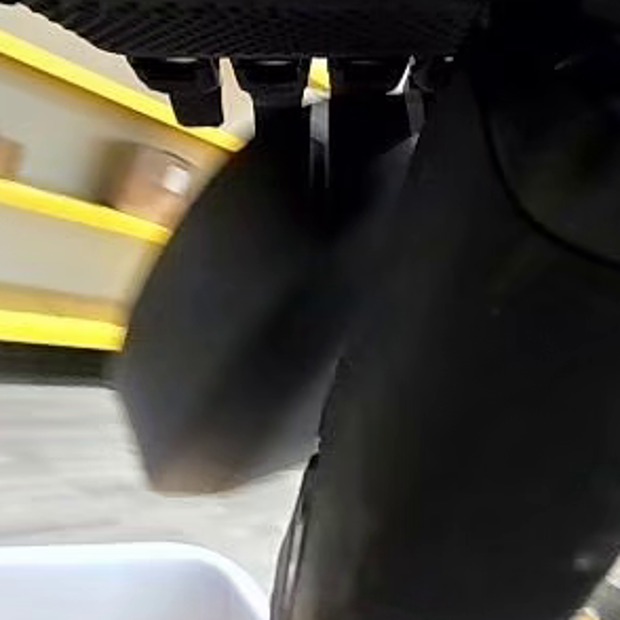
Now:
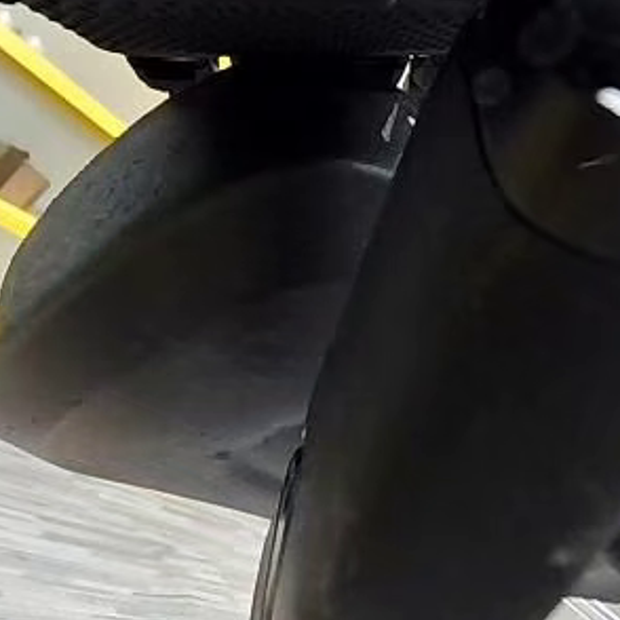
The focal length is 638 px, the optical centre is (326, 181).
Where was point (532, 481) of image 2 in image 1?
on the gripper
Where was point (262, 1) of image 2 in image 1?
on the gripper
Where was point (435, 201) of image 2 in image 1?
on the gripper
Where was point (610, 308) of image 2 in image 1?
on the gripper
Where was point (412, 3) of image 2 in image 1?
on the gripper
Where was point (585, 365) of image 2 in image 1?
on the gripper
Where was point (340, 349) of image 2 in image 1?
on the gripper
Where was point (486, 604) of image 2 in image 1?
on the gripper
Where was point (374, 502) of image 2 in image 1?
on the gripper
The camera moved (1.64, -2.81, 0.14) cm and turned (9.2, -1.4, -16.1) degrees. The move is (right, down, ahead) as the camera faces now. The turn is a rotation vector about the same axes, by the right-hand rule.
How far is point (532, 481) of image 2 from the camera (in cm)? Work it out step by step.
Same point in image 1: it moves with the camera, so can't triangulate
Depth by eye ≈ 9.2 cm
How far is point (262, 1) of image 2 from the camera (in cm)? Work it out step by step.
Same point in image 1: it moves with the camera, so can't triangulate
Depth by eye ≈ 7.4 cm
